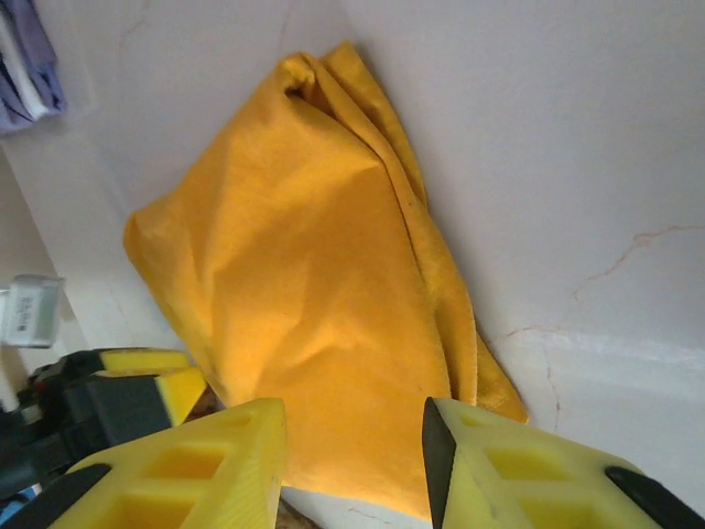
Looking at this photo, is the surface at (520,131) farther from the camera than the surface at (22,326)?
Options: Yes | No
No
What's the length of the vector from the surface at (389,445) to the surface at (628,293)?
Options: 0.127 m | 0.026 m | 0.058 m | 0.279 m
0.127 m
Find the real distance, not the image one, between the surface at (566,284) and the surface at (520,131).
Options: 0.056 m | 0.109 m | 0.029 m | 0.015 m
0.056 m
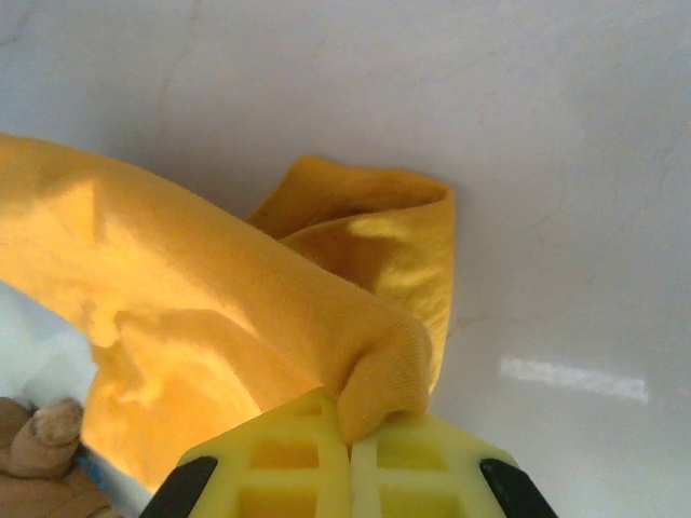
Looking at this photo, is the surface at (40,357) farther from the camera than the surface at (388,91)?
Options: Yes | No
Yes
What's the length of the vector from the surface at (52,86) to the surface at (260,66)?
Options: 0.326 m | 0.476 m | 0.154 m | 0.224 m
0.154 m
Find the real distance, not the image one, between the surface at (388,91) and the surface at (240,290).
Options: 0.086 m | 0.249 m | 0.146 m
0.086 m
